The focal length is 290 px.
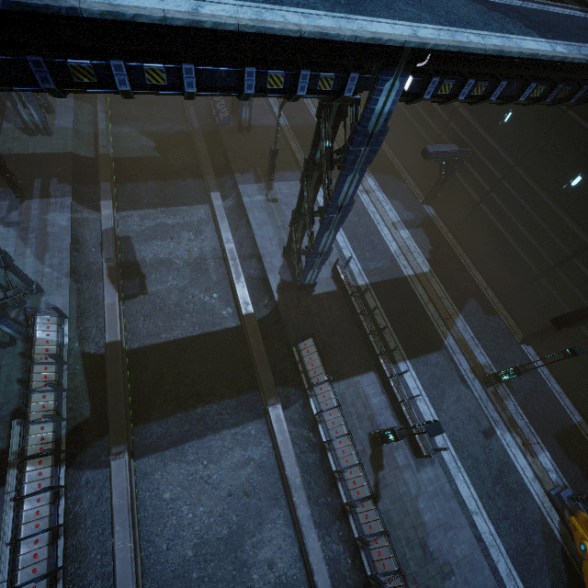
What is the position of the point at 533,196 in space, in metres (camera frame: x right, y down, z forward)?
(13.48, -5.51, 16.56)

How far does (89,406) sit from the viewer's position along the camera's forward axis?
13.0m

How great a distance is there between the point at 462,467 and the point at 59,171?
27952 millimetres

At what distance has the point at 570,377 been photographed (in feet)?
54.8

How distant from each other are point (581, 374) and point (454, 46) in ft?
60.0

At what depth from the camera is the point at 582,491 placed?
47.0 feet

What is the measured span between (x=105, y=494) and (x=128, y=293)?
939 centimetres

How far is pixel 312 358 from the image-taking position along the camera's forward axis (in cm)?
1459

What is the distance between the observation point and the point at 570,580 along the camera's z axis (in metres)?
12.4

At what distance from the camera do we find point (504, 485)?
13805 millimetres

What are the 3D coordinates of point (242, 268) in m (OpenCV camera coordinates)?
(-3.25, -1.58, 18.42)

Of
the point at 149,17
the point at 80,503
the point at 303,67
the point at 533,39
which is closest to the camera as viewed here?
the point at 149,17

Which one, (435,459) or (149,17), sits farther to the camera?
(435,459)

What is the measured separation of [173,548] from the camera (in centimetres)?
1142

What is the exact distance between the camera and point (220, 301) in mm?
17078

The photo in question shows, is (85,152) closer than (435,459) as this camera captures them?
No

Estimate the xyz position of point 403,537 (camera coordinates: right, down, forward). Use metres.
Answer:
(4.51, 9.98, 12.07)

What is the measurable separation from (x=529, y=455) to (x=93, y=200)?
28.6 metres

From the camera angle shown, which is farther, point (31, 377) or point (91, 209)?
point (91, 209)

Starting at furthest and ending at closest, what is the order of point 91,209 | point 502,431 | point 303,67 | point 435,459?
point 91,209 → point 502,431 → point 435,459 → point 303,67

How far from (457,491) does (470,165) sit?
63.4ft

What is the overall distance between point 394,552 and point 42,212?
2408 cm

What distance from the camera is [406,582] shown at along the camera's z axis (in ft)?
34.2
